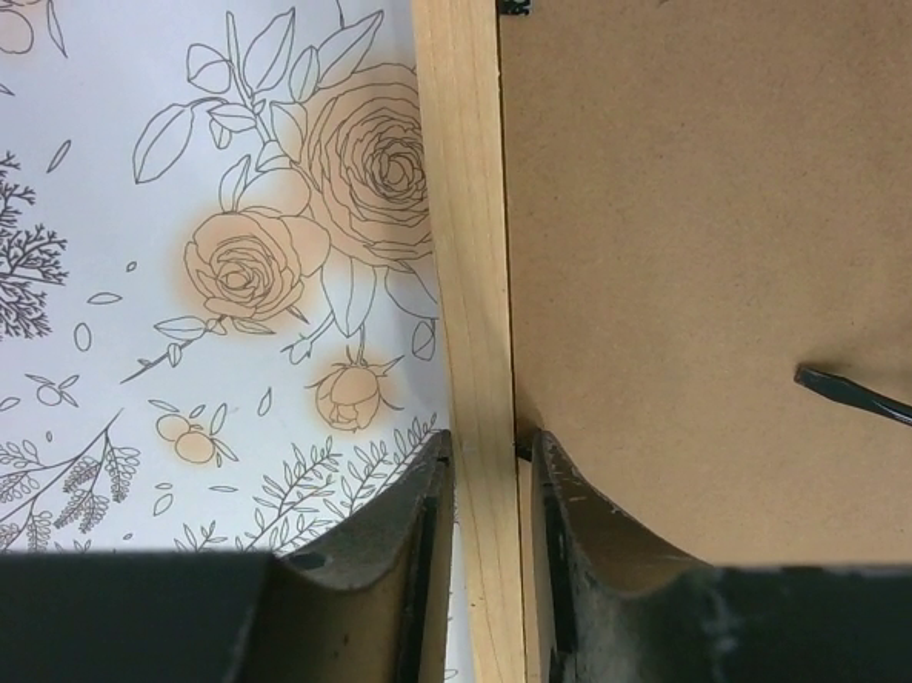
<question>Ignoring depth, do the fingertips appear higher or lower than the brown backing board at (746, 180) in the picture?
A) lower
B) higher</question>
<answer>A)</answer>
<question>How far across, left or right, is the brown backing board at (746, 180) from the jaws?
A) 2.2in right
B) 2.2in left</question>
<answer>A)</answer>
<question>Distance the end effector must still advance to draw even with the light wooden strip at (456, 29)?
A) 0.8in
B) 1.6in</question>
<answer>B)</answer>
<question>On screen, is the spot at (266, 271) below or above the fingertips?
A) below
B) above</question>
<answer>B)</answer>
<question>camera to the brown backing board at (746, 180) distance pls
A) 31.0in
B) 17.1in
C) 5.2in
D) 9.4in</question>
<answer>C)</answer>
